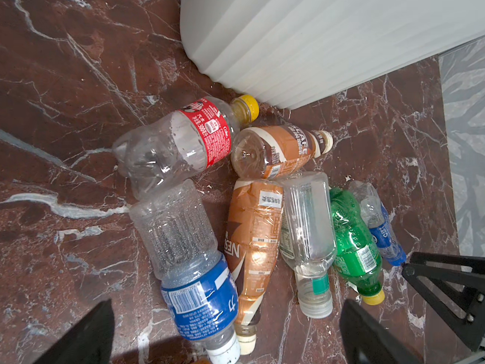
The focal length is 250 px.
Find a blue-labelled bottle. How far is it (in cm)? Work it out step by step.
Pixel: (169, 219)
Opposite edges: (161, 292), (227, 265)
Size in the image = √((227 − 161)² + (292 − 265)²) = 71 px
Physical size ≈ 6.0 cm
Depth = focal length × physical size / size in the image = 250 × 6.0 / 71 = 21.1 cm
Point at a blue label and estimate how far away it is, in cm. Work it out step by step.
Pixel: (202, 303)
Opposite edges: (172, 315), (235, 287)
Size in the image = √((235 − 172)² + (315 − 287)²) = 69 px
Physical size ≈ 5.7 cm
Depth = focal length × physical size / size in the image = 250 × 5.7 / 69 = 20.7 cm
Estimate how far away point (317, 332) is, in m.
0.34
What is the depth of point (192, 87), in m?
0.30
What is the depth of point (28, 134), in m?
0.21
